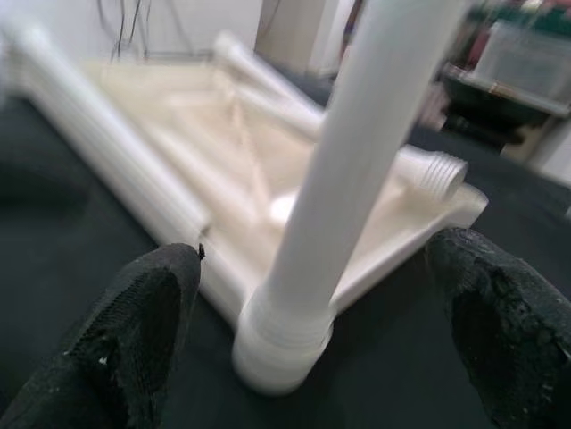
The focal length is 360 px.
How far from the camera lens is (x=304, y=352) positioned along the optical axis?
19.4 cm

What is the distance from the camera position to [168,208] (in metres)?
0.265

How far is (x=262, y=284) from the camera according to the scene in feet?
0.645

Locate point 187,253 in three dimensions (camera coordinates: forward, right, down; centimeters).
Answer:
(9.2, -2.5, 1.2)

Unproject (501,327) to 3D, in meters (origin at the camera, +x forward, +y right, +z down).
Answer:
(0.068, 0.041, 0.023)

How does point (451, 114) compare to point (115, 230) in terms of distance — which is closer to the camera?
point (115, 230)

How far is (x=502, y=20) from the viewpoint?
2.921ft

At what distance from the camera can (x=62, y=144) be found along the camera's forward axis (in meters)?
0.351

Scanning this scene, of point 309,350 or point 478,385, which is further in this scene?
point 309,350

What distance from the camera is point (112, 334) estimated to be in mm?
61

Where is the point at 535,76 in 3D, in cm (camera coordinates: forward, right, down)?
(88.0, 61.1, -32.1)

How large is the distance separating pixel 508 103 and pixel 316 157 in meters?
0.954

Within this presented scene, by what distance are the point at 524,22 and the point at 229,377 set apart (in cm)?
106.0

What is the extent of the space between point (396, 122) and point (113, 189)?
0.832ft

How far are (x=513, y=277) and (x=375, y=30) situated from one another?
0.100m

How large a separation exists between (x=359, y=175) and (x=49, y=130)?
13.94 inches

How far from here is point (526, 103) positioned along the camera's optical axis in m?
0.883

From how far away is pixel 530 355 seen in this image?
0.062 metres

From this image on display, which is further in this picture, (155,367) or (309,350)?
(309,350)

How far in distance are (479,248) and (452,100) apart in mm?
1005

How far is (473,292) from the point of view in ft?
0.250

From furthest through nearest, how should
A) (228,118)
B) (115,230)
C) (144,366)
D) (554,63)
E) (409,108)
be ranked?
1. (554,63)
2. (228,118)
3. (115,230)
4. (409,108)
5. (144,366)

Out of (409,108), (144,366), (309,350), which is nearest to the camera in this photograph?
(144,366)
